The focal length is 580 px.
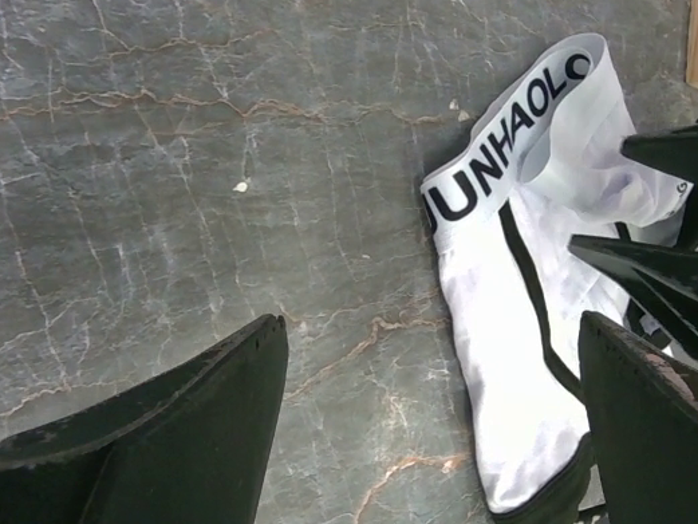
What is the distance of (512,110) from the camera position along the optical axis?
10.23 inches

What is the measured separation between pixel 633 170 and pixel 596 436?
0.21 metres

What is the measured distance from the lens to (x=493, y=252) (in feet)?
0.81

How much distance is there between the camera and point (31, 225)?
0.19 metres

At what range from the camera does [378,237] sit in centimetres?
24.5

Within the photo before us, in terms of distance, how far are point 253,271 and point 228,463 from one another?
0.12m

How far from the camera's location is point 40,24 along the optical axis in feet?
0.60

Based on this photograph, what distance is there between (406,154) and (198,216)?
9.1 cm

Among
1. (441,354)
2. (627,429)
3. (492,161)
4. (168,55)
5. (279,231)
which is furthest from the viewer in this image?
(441,354)

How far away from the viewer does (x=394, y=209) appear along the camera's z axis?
24.9cm

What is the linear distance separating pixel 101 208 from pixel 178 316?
4.3 centimetres

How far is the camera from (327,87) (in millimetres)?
230

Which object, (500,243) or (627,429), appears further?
(500,243)

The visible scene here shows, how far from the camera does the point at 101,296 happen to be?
0.644ft

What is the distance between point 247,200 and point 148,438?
0.468 feet

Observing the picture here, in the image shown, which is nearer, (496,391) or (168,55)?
(168,55)

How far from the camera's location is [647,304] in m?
0.24

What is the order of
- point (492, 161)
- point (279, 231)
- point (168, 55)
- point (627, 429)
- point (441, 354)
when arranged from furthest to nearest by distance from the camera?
point (441, 354) > point (492, 161) > point (279, 231) > point (168, 55) > point (627, 429)

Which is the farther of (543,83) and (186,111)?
(543,83)

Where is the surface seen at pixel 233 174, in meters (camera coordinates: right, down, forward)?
(-0.040, -0.031, 0.214)

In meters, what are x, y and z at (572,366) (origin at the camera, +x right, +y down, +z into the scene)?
(0.118, 0.056, 0.293)

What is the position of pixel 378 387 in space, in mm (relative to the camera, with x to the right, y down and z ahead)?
(13, 54, 251)

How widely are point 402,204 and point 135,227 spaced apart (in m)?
0.11
